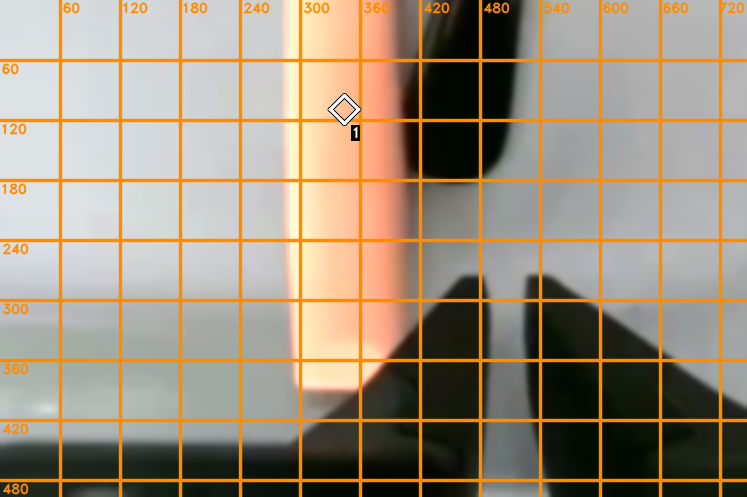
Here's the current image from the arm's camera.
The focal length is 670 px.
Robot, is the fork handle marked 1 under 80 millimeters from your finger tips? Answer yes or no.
Yes.

